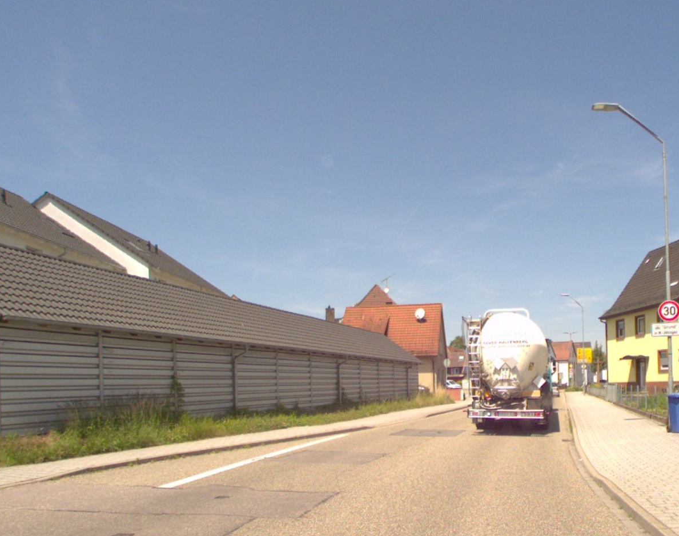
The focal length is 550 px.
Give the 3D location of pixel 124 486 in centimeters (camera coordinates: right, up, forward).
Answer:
(-336, -343, 896)

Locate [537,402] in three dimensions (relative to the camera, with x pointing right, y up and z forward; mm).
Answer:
(5815, -3797, 15294)

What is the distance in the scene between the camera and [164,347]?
1610 centimetres

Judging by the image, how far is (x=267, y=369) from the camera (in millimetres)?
20703

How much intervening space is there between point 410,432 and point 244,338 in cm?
644

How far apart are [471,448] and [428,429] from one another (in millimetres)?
5748

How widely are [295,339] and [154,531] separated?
1746 cm

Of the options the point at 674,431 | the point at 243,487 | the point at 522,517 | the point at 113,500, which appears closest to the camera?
the point at 522,517

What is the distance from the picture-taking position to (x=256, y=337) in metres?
20.5

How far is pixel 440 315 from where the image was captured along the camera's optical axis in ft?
169

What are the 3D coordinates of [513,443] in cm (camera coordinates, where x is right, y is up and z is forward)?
(465, -456, 1383)

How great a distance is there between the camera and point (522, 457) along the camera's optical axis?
11.0 metres

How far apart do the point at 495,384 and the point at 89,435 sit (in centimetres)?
1042

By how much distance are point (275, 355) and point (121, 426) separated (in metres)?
8.45

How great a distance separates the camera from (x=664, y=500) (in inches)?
229

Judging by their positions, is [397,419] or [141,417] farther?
[397,419]

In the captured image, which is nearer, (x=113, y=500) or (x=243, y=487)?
(x=113, y=500)

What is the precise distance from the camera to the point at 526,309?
1646 centimetres

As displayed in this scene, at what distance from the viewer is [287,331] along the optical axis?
24.3 metres

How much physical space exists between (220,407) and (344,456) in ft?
23.7

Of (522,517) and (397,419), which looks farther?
(397,419)

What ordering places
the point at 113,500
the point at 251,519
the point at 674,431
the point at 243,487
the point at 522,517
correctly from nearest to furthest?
the point at 522,517
the point at 251,519
the point at 113,500
the point at 243,487
the point at 674,431

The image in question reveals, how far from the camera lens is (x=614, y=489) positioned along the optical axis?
6.77 m
